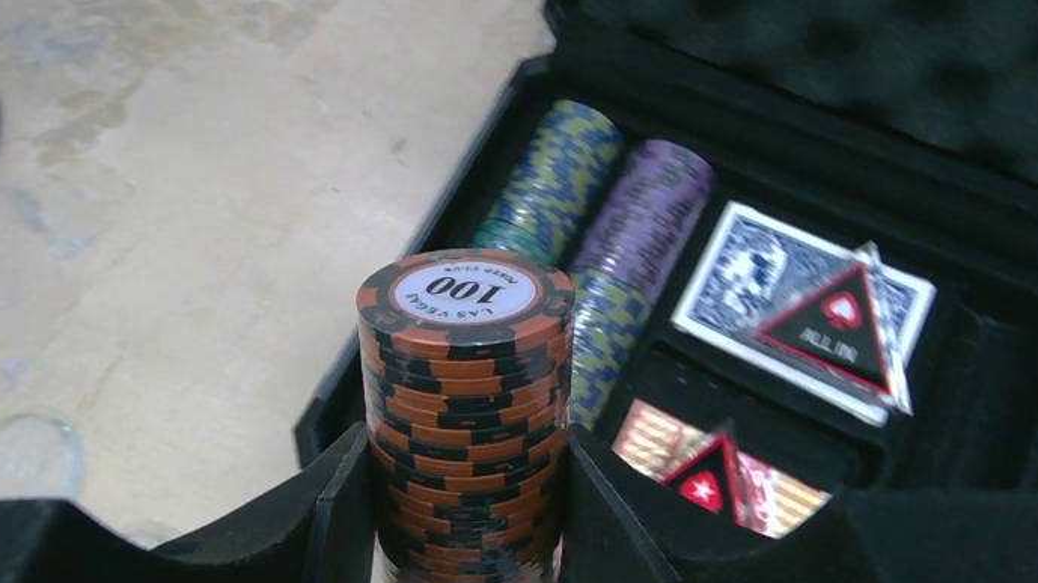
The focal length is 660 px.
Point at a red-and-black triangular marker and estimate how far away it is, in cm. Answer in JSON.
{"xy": [707, 481], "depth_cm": 25.1}
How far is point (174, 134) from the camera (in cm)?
37.6
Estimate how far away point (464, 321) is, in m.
0.108
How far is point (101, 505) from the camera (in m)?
0.310
